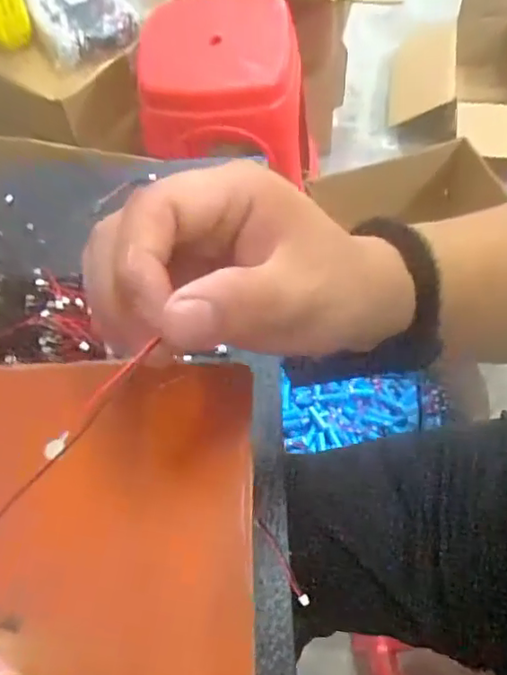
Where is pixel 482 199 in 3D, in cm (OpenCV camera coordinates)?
(47.4, -27.5, 123.9)

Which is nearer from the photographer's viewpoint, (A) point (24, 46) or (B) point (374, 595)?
(B) point (374, 595)

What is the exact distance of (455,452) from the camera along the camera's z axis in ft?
1.578

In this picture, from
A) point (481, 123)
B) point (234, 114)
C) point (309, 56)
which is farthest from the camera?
point (481, 123)

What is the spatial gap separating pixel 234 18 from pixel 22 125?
48.5 cm

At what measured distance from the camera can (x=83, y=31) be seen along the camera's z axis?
1126mm

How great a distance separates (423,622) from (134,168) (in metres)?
0.800

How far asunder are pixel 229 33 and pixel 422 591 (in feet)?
3.234

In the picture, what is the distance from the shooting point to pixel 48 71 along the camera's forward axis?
1166mm

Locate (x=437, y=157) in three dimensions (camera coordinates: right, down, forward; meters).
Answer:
(0.344, -0.326, 1.130)

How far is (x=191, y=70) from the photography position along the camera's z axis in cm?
113.7

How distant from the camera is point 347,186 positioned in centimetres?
113.9

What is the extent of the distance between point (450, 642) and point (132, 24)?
1129 millimetres

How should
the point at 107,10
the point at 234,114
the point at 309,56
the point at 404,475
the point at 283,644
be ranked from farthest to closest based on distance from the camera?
the point at 309,56 → the point at 107,10 → the point at 234,114 → the point at 404,475 → the point at 283,644

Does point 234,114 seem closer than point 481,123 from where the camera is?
Yes

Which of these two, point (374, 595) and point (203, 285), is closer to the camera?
point (203, 285)

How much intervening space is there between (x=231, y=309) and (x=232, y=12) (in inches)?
40.96

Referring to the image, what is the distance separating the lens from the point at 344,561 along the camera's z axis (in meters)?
0.469

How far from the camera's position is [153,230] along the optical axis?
18.5 cm

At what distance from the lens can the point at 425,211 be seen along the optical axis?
1227mm

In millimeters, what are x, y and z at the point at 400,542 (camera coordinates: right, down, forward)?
(127, 177, 469)

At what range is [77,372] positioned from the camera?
25.5 cm

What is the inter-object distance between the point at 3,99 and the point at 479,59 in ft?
3.729
